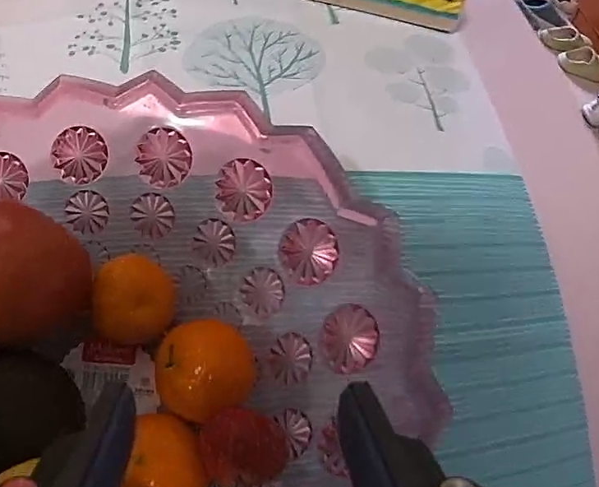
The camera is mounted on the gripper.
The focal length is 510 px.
Input: For the log: distance between the pink tray @ <366, 207> and the tablecloth @ <153, 43>?
Output: 22.2 cm
Input: i need the depth for the tablecloth @ <153, 43>
Output: 33.1 cm
Input: Tell me how far into the scene the pink tray @ <366, 207> sits, measured from the camera.
Output: 20.8 cm
Input: How far is the point at <485, 173> from me, looking through this camera?
Output: 32.0 cm
